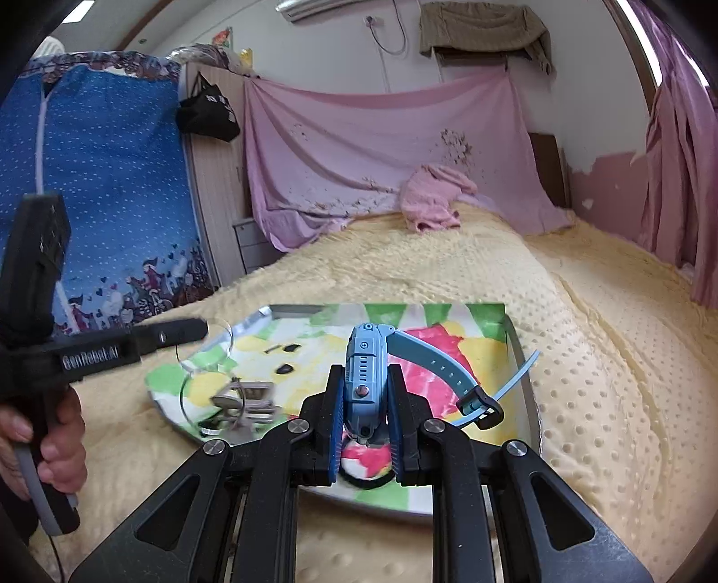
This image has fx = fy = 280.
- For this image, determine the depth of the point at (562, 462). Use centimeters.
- 13.5 cm
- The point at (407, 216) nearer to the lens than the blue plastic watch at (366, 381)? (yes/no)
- no
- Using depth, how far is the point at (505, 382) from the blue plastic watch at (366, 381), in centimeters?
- 19.4 cm
